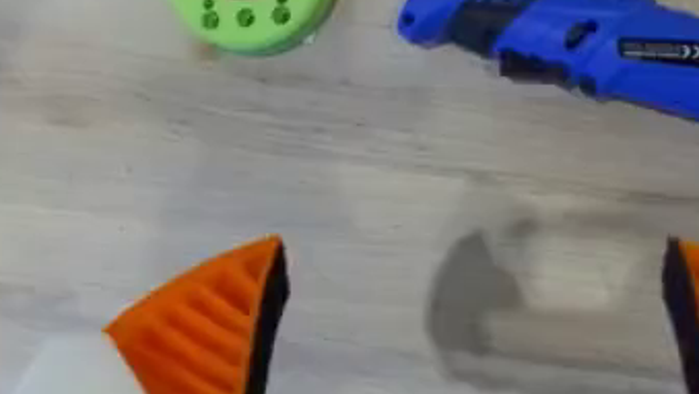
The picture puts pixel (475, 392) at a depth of 38.6 cm.
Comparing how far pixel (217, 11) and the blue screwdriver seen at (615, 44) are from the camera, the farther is pixel (217, 11).
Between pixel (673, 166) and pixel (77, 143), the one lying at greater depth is pixel (77, 143).
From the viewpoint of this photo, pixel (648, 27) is 33.1 cm away.
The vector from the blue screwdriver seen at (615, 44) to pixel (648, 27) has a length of 1.7 cm.
